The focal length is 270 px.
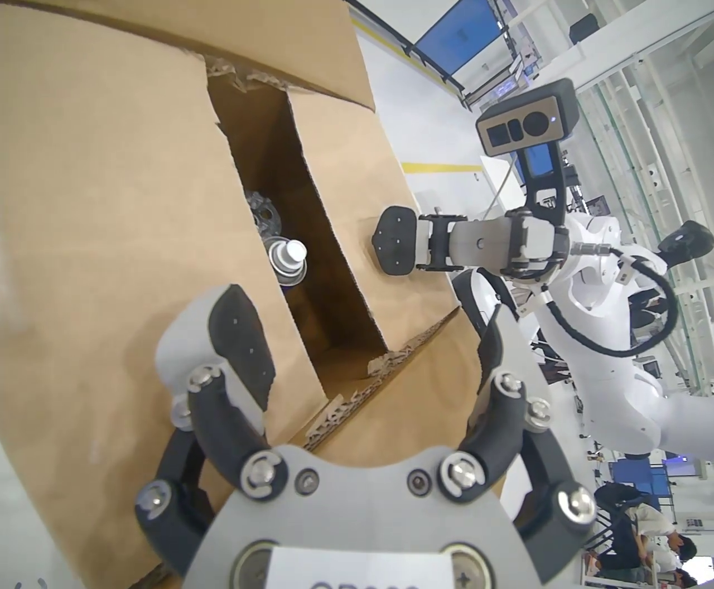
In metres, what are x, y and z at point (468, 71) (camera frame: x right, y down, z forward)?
(1.865, -3.997, 4.532)

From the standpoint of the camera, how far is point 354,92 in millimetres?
259

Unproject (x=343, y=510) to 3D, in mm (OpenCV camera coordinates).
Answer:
(-5, 48, 57)

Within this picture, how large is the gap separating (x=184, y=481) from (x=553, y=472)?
10.0 cm

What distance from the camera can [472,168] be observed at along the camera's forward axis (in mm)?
3837

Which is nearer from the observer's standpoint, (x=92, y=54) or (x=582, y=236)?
(x=92, y=54)

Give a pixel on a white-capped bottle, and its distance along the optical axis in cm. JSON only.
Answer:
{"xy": [288, 257], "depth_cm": 19.9}

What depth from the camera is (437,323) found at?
0.260 m

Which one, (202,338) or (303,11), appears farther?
(303,11)

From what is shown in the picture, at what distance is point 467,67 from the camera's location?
4425 millimetres

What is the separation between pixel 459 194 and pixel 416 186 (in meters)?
0.966

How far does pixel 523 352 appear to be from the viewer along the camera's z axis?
90mm

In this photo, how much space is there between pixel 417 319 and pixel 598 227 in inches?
8.28

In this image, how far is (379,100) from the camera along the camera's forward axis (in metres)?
2.343

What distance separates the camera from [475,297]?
1.785 m

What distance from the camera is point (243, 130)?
0.223m

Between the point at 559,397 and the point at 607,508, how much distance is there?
1.418 metres

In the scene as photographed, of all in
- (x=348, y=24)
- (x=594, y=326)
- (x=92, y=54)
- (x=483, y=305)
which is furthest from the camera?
(x=483, y=305)
